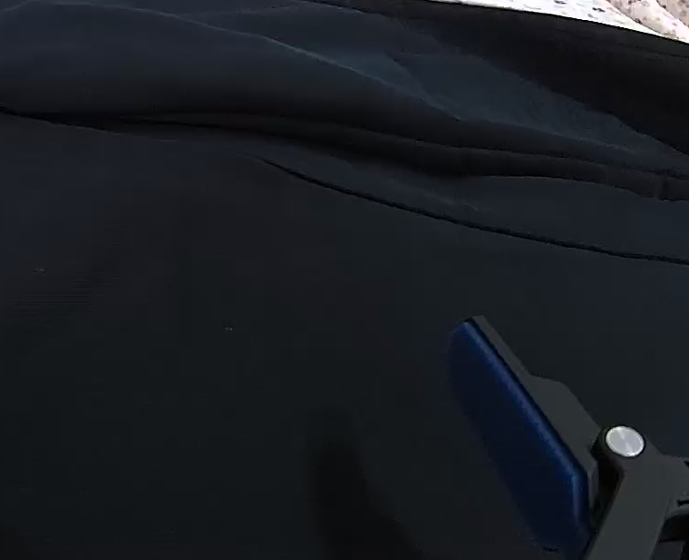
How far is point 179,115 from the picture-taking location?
0.662 feet

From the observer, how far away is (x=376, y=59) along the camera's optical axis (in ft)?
0.979

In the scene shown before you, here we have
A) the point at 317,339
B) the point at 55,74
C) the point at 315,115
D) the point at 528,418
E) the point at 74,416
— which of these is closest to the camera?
the point at 528,418

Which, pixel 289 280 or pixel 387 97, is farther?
pixel 387 97

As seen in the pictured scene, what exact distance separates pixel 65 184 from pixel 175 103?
0.060 m

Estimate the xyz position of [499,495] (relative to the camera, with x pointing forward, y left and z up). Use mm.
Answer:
(141, -44, -59)

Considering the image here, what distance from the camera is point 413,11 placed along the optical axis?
34.3cm

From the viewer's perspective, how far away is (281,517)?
118 millimetres

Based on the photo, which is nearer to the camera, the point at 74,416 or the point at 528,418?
the point at 528,418

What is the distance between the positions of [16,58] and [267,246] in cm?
12.4

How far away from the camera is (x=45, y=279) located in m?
0.136

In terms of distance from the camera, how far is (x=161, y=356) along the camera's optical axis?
13.5 centimetres

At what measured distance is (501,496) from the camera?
5.52 inches

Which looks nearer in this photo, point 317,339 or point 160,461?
point 160,461

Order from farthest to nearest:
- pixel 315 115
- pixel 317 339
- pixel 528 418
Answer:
pixel 315 115 → pixel 317 339 → pixel 528 418

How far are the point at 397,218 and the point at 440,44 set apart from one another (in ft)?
0.613

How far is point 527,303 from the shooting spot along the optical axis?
0.198m

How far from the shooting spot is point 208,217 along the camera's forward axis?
17.4 centimetres

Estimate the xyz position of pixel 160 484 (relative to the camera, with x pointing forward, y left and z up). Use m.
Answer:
(0.113, 0.038, -0.046)

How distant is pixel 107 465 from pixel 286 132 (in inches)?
6.01

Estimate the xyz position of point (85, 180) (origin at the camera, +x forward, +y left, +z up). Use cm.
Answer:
(16.7, 8.5, 3.1)

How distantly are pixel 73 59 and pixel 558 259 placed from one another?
0.704 feet
